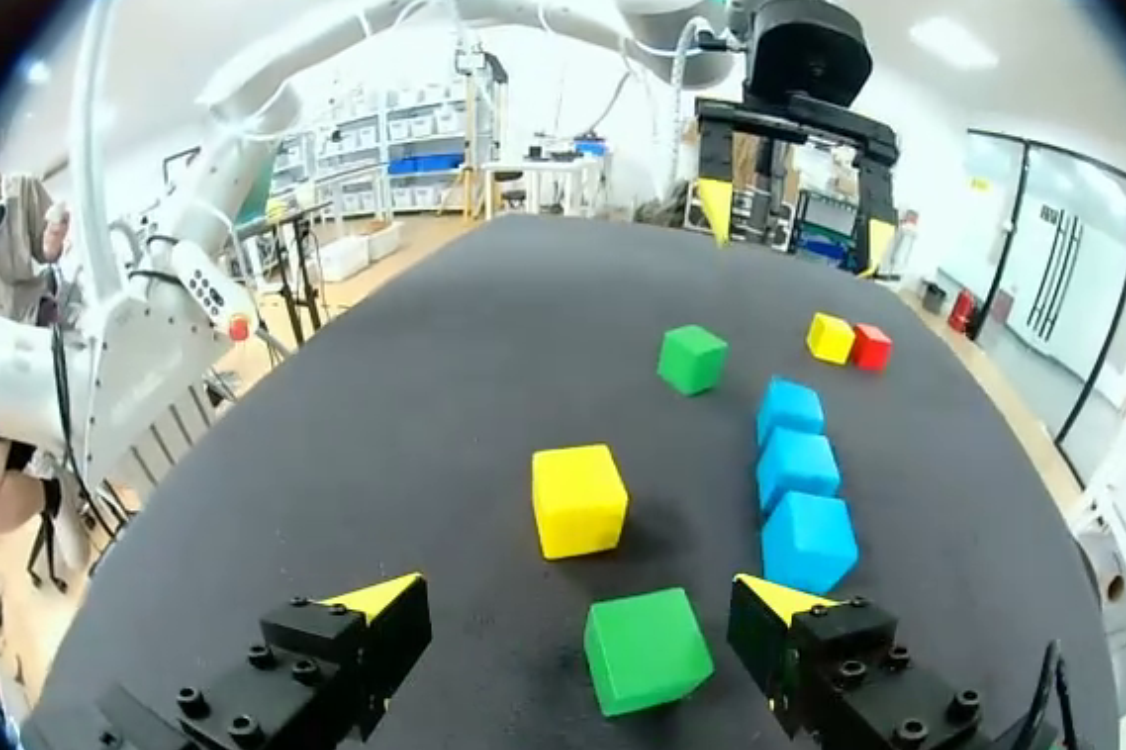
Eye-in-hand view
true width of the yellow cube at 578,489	32 millimetres
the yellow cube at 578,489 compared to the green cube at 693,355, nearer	the yellow cube
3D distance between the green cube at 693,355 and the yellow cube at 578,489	127 millimetres
